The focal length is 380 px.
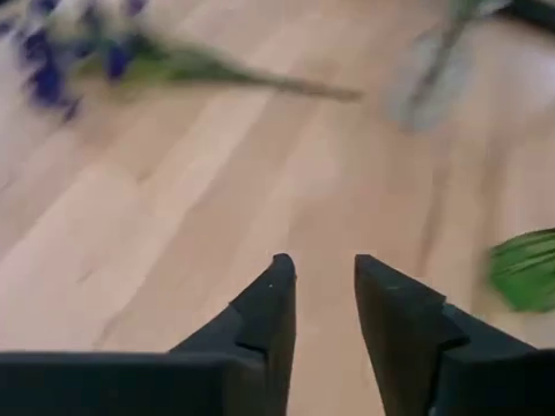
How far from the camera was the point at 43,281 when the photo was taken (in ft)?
0.842

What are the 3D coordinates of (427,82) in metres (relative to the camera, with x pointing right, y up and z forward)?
(0.143, 0.120, 0.353)

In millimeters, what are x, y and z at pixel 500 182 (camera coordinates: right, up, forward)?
(232, 27, 382)

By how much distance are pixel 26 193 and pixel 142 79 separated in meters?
0.156

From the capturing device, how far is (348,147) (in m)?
0.373

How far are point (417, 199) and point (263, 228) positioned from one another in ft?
0.502

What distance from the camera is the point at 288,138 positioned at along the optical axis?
366mm

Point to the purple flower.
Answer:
[88,64]

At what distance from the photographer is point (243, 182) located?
1.077 ft

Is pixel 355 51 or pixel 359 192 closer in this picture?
pixel 359 192

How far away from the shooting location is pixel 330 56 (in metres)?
0.450

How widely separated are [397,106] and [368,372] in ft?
0.865

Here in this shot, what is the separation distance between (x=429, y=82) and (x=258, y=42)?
20.4cm

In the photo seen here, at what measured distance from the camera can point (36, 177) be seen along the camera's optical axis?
299 mm

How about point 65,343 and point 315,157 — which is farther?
point 315,157

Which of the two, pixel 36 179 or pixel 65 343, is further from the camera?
pixel 36 179

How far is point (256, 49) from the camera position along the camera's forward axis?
433mm

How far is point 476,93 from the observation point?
0.461m
